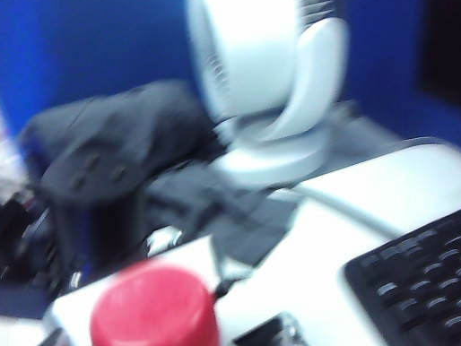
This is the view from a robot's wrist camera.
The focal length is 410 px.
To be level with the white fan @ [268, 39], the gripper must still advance 43.1 centimetres.
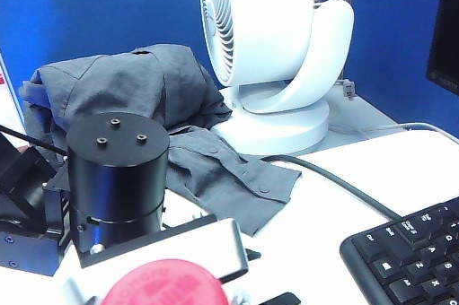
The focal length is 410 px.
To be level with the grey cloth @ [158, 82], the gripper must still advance 41.1 centimetres.
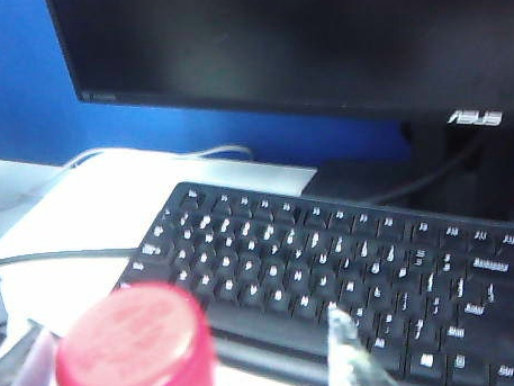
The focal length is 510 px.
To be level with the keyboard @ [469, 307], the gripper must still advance 16.8 centimetres.
